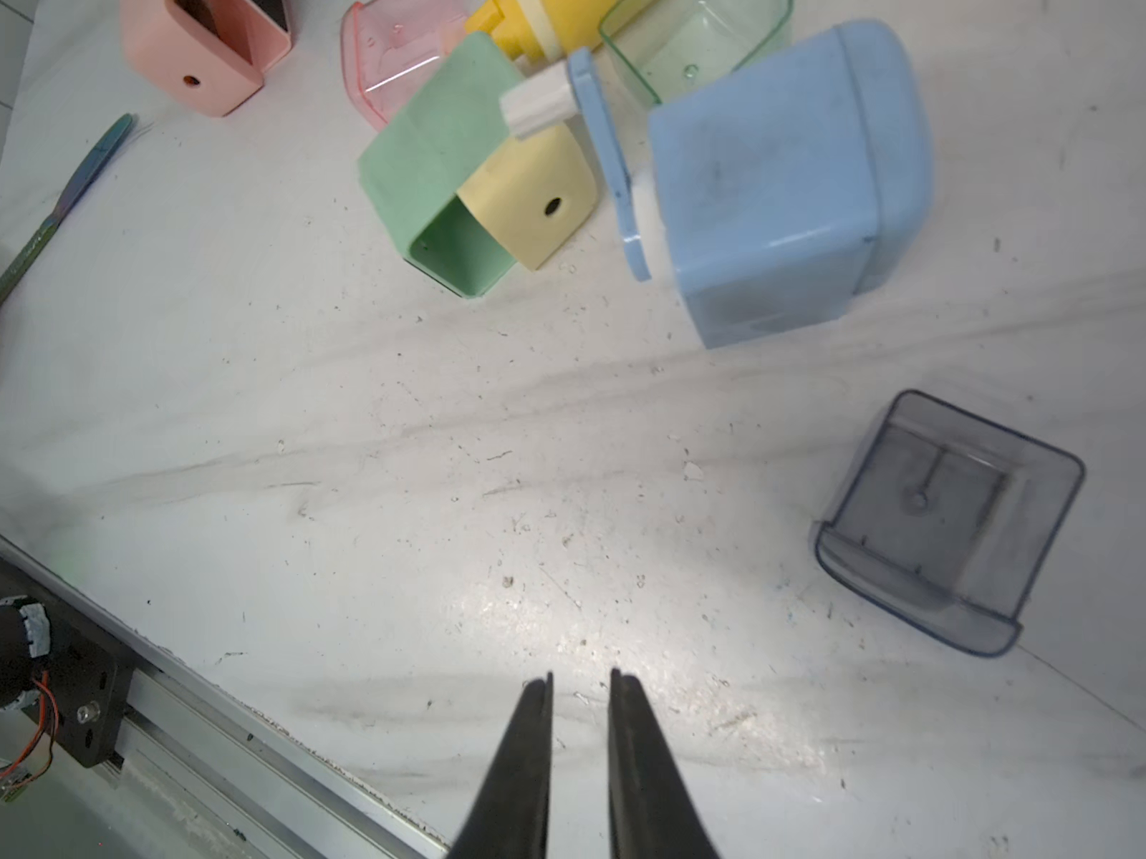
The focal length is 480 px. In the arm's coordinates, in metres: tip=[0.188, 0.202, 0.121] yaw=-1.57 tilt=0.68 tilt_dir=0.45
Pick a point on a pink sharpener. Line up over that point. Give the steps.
Pink sharpener: pixel (202, 46)
Spot straight below the gripper: (673, 601)
Offset right in the image ≈ -0.251 m
Offset up in the image ≈ 0.274 m
Image right, in the arm's axes = (cos(yaw), sin(yaw)) = (cos(-1.57), sin(-1.57)) = (0.001, -1.000)
Image up, in the arm's axes = (-sin(yaw), cos(yaw)) = (1.000, 0.001)
Move = offset right × image right + offset up × image up = -0.251 × (0.001, -1.000) + 0.274 × (1.000, 0.001) = (0.274, 0.251) m
Goal = tip + move = (0.188, 0.202) + (0.274, 0.251) = (0.462, 0.453) m
Length of the move = √(0.274² + 0.251²) = 0.372 m
Lined up already (within 0.02 m)? 0.372 ≥ 0.02, so no
